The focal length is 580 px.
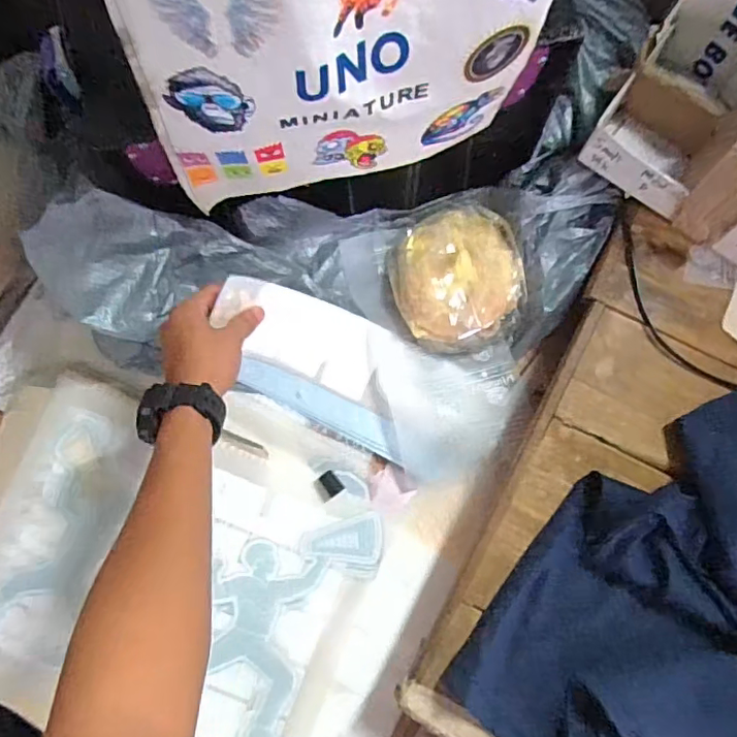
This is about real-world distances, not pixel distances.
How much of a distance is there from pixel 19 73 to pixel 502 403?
54.7 centimetres

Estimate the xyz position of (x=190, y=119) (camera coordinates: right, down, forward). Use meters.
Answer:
(-0.127, -0.178, 0.415)

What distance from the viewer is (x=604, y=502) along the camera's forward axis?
1.656 feet

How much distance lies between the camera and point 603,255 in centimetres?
57.9

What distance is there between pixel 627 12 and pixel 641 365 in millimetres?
387

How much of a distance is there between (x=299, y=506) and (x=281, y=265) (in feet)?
0.814

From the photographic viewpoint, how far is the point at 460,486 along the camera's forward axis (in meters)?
0.597

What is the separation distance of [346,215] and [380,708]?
19.77 inches

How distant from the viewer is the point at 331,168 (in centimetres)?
52.6

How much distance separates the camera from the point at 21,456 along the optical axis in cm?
59.0

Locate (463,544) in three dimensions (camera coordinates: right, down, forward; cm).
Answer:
(9.6, 17.8, 58.8)

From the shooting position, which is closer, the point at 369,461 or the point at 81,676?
the point at 81,676

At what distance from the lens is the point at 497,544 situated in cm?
52.3

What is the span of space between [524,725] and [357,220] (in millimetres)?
511

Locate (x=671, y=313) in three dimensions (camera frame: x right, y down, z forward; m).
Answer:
(0.289, -0.053, 0.555)

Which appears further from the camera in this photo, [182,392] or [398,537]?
[398,537]

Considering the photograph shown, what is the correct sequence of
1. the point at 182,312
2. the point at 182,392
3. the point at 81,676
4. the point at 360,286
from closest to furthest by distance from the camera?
1. the point at 81,676
2. the point at 182,392
3. the point at 182,312
4. the point at 360,286

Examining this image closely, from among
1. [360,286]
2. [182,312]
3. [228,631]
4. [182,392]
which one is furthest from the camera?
[360,286]

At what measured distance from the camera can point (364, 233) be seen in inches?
25.64

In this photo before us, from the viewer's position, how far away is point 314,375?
621 millimetres

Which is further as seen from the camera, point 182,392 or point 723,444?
point 723,444

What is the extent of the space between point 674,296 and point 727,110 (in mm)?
229

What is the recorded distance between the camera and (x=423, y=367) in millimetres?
617
